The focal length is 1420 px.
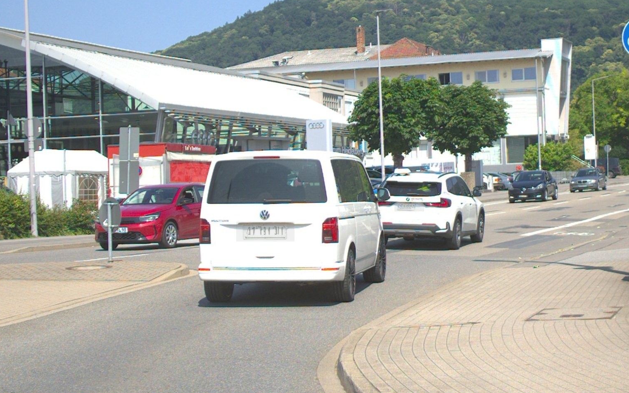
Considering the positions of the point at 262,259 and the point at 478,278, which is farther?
the point at 478,278

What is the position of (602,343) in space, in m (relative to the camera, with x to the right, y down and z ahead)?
(2.53, 1.28, 12.38)

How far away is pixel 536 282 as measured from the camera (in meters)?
20.3

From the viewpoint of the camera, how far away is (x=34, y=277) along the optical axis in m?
22.5

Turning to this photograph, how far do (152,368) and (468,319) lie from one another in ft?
14.2

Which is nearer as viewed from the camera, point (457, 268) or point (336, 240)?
point (336, 240)

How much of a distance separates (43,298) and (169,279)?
8.29 feet

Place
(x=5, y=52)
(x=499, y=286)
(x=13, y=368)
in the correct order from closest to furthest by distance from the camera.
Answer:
(x=13, y=368) < (x=499, y=286) < (x=5, y=52)

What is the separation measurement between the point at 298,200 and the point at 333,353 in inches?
152

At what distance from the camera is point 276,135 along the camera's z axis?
7266 centimetres

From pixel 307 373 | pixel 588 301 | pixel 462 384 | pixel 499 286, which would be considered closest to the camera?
pixel 462 384

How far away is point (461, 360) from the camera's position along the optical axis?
1165 cm

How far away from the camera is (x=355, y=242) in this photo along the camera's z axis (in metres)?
17.6

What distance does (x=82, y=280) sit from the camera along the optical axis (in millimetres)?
21904

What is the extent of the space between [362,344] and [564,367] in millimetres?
3471

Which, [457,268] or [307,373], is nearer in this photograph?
[307,373]

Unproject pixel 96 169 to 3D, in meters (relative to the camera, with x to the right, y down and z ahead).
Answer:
(-8.33, -1.02, 54.43)

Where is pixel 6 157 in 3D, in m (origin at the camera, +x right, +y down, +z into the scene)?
(-14.78, -1.86, 68.26)

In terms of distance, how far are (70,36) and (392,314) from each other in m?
63.9

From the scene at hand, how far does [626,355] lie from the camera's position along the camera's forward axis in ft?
38.0

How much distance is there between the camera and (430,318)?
16.0 meters

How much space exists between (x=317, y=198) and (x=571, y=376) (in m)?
7.13

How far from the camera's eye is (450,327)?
49.3ft
